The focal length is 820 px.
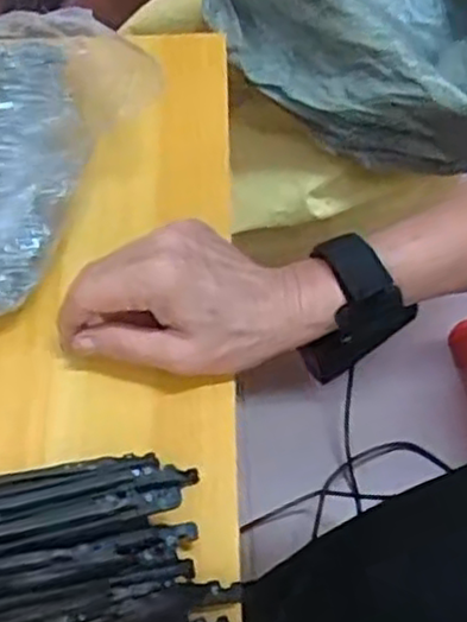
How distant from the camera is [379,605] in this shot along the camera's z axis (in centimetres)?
51.0

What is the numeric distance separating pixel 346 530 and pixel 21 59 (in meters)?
0.368

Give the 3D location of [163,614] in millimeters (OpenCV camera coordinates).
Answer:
(-29, 127, 338)

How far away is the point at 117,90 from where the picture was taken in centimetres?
47.3

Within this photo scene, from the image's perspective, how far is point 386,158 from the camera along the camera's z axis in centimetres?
65.0

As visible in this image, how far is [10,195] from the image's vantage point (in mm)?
445

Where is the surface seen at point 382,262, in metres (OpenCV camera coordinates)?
(0.074, -0.024, 0.406)

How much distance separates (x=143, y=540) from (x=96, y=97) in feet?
0.837

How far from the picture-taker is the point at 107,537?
1.161ft

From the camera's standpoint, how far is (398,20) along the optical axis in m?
0.842

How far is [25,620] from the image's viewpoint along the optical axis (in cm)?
33.5

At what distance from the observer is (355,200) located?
2.236 feet

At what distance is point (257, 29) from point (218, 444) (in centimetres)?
38.6

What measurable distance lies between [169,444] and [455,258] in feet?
0.556

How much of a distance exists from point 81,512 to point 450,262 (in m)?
0.215

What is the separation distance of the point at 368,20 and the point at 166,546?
404 mm

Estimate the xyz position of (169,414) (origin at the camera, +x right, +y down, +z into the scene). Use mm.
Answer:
(-32, 52, 406)

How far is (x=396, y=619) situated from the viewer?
50.4 cm
